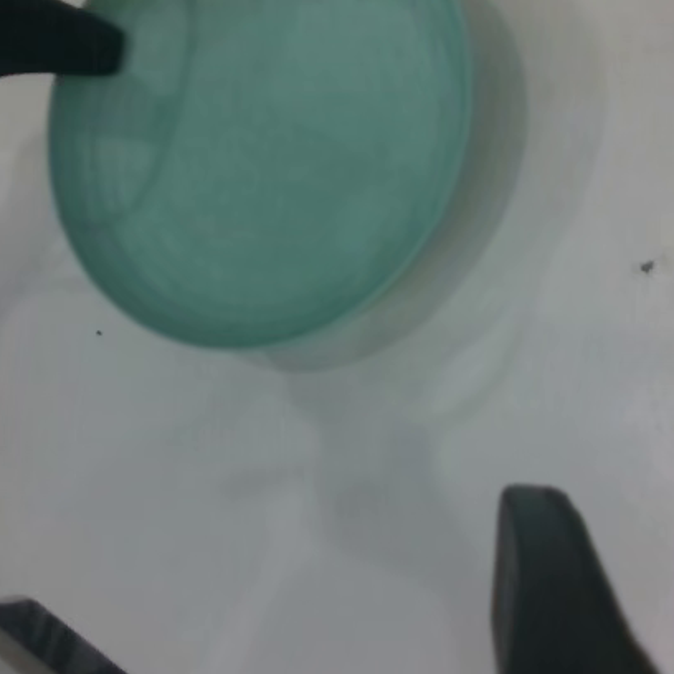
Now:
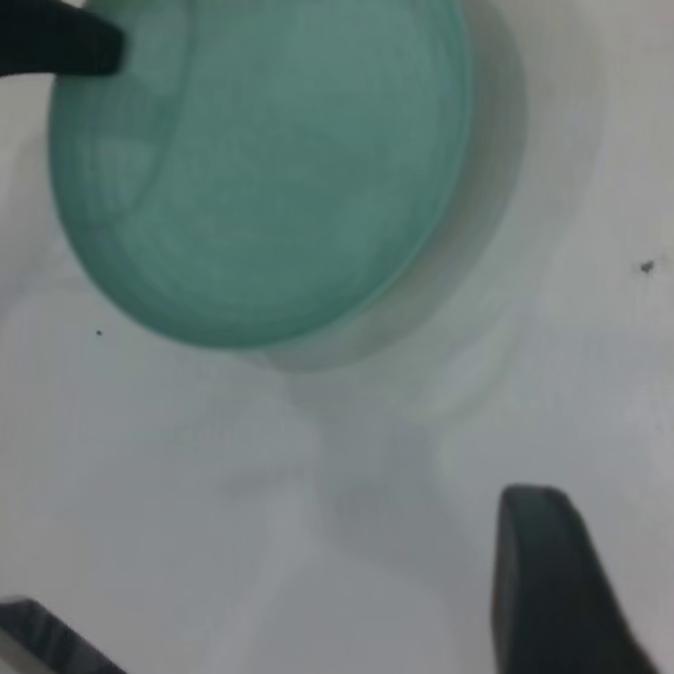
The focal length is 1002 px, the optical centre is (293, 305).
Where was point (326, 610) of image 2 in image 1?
[352, 666]
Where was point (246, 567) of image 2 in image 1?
[280, 624]
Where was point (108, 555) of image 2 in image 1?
[153, 612]
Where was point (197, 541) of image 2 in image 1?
[235, 598]
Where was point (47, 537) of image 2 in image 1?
[98, 594]
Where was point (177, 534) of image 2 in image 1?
[217, 591]
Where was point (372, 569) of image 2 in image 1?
[394, 626]
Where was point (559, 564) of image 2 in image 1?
on the gripper
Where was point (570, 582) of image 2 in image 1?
on the gripper
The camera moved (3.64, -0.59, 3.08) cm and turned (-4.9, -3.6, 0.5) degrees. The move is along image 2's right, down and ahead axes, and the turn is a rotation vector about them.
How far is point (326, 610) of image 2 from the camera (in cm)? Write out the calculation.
Same point in image 1: (352, 666)
Lens distortion: small
With the camera's turn undone = (352, 666) rotated by (4.9, 3.6, -0.5) degrees = (416, 573)
Parallax in x = 416 - 326 = 90 px
Pixels from centre = 416 - 293 = 123 px
Depth = (focal length · move right - pixels from centre · move ahead) / parallax = (1002 · 3.64 - 123 · 3.08) / 90 = (3647.28 - 378.84) / 90 = 3268.44 / 90 = 36.3 cm
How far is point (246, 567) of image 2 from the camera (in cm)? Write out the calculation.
Same point in image 1: (280, 624)
Lens distortion: small
With the camera's turn undone = (280, 624) rotated by (4.9, 3.6, -0.5) degrees = (345, 532)
Parallax in x = 345 - 246 = 99 px
Pixels from centre = 345 - 293 = 52 px
Depth = (focal length · move right - pixels from centre · move ahead) / parallax = (1002 · 3.64 - 52 · 3.08) / 99 = (3647.28 - 160.16) / 99 = 3487.12 / 99 = 35.2 cm
